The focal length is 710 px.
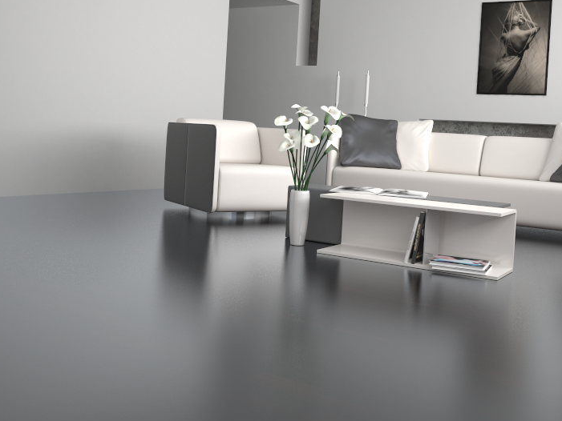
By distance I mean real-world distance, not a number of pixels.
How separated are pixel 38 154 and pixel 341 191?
3.03 m

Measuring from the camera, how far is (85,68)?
6148 millimetres

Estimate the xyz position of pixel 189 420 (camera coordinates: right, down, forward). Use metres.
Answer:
(-0.20, 0.45, 1.59)

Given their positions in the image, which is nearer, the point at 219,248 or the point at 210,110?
the point at 219,248

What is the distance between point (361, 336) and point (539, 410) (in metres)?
0.67

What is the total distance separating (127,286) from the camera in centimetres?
283

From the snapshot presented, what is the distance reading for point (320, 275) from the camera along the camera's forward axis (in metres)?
3.21

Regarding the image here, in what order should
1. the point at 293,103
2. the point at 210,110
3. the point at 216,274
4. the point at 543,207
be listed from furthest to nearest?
the point at 293,103, the point at 210,110, the point at 543,207, the point at 216,274

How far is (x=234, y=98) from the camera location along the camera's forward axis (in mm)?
9423

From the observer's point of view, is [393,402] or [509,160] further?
[509,160]

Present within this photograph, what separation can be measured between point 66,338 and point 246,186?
9.57ft

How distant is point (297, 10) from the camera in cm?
877

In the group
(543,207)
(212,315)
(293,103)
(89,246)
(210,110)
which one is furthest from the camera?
(293,103)

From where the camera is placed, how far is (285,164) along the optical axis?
17.6 ft

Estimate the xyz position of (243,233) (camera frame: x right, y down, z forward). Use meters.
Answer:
(-0.23, 0.14, 4.38)

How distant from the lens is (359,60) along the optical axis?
8.33m

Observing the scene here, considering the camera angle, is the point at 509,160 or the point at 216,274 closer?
the point at 216,274

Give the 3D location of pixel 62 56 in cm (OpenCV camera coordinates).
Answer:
(-184, -130, 593)

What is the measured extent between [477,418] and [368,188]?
101 inches

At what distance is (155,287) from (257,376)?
3.41 feet

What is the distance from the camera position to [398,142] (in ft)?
19.7

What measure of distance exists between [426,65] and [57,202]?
4.39 m

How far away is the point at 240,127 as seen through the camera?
18.4 ft
